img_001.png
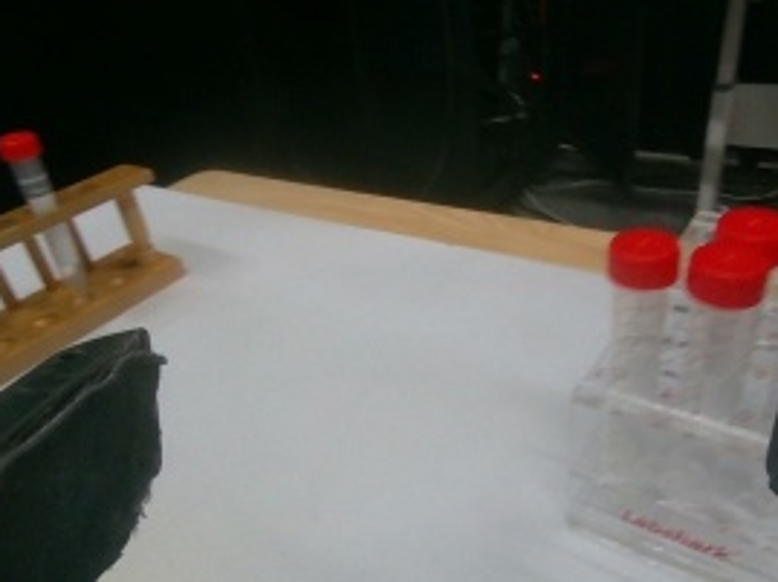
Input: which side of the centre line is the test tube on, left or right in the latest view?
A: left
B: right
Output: A
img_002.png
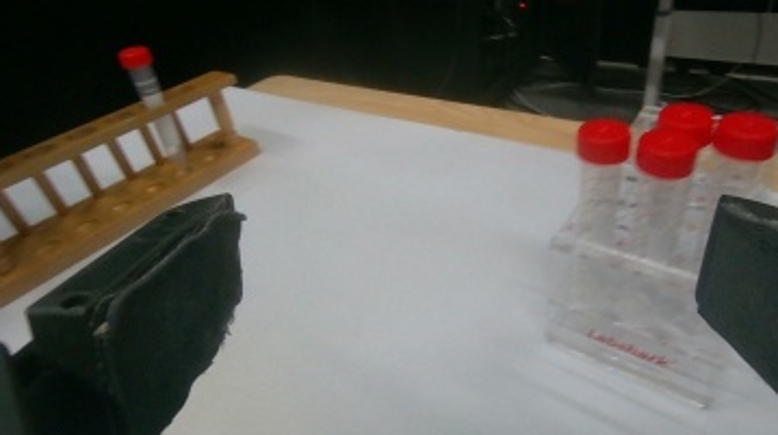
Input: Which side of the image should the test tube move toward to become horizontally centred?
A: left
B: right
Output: B
